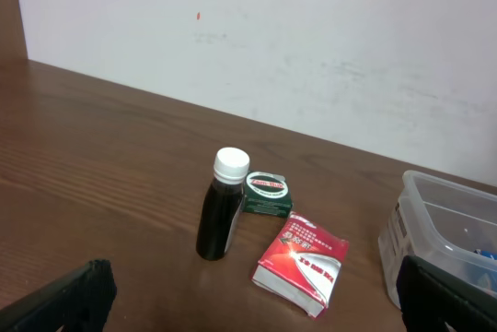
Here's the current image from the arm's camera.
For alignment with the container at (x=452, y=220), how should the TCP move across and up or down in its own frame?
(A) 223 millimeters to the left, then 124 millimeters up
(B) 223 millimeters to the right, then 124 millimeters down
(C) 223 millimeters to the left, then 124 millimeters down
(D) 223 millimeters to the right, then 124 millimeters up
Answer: B
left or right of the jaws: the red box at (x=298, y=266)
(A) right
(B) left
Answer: A
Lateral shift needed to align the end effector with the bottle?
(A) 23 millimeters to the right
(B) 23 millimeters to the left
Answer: B
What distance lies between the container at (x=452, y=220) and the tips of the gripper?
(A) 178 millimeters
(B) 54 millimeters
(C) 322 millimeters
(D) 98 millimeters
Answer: C
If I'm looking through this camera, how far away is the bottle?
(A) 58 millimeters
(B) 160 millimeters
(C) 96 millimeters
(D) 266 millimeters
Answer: D
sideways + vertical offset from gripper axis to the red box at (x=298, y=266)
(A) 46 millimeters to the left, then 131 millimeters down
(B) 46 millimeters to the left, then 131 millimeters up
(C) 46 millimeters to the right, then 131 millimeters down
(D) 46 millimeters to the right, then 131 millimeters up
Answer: C
